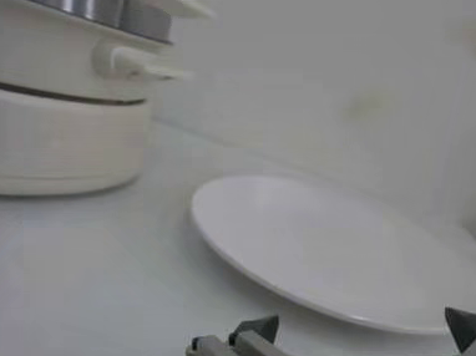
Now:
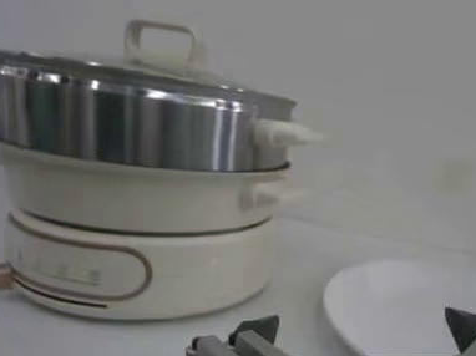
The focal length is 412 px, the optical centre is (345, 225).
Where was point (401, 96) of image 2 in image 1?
[319, 11]
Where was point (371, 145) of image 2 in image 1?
[280, 60]
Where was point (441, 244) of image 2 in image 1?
[340, 179]
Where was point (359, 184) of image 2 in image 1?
[261, 102]
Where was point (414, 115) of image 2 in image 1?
[329, 35]
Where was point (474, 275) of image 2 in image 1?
[365, 207]
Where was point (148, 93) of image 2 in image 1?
out of view
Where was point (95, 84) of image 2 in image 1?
out of view
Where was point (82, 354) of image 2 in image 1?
out of view
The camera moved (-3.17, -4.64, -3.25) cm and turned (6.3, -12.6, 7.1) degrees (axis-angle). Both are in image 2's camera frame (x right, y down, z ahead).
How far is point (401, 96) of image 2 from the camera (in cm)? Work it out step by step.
Match in image 1: (319, 11)
Lens distortion: small
With the camera's turn undone = (319, 11) rotated by (-6.3, 12.6, -7.1) degrees = (387, 64)
Disparity in y = 64 - 96 = -32 px
Pixels from centre = 64 - 225 = -161 px
Depth = (focal length * move down - pixels from centre * move ahead) / disparity = (412 * (-4.64) - (-161) * (-3.25)) / (-32) = (-1911.68 - 523.25) / (-32) = -2434.93 / (-32) = 76.1 cm
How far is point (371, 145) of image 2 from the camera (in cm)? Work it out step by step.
Match in image 1: (280, 60)
Lens distortion: small
With the camera's turn undone = (280, 60) rotated by (-6.3, 12.6, -7.1) degrees = (356, 116)
Disparity in y = 116 - 145 = -29 px
Pixels from centre = 116 - 225 = -109 px
Depth = (focal length * move down - pixels from centre * move ahead) / disparity = (412 * (-4.64) - (-109) * (-3.25)) / (-29) = (-1911.68 - 354.25) / (-29) = -2265.93 / (-29) = 78.1 cm
